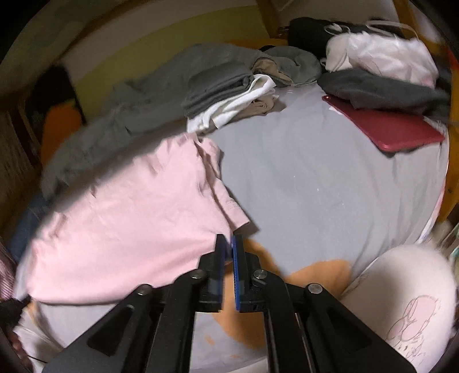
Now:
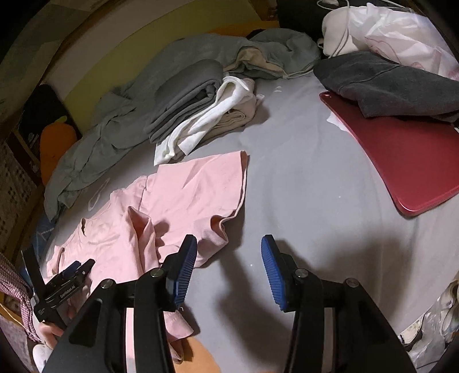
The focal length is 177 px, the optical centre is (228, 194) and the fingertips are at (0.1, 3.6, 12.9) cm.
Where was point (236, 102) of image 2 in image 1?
[265, 91]
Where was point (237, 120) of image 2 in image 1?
[260, 108]
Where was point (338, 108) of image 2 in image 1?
[336, 104]
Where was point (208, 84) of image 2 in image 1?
[245, 76]
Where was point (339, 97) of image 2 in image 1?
[336, 98]
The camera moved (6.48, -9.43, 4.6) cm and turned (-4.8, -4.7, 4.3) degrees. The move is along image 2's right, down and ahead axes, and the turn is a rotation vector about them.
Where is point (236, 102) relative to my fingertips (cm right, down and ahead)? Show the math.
In image 1: (265, 91)
Lens distortion: too large to triangulate
Depth ≈ 21.4 cm
Right of the camera ≈ 1.0 cm
Down from the camera ≈ -12.3 cm
From the fingertips = (right, down, depth) − fingertips = (1.0, -12.3, 21.4) − (0.1, 3.6, 12.9) = (0.9, -15.9, 8.5) cm
Would closing now pinch that exact spot? no
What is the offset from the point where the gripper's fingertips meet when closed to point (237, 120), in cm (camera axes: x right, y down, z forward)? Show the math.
In image 1: (260, 108)
Lens distortion: too large to triangulate
Depth ≈ 26.7 cm
Right of the camera ≈ 1.4 cm
Down from the camera ≈ -11.9 cm
From the fingertips = (right, down, depth) − fingertips = (1.4, -11.9, 26.7) − (0.1, 3.6, 12.9) = (1.3, -15.5, 13.8) cm
Would closing now pinch that exact spot? no
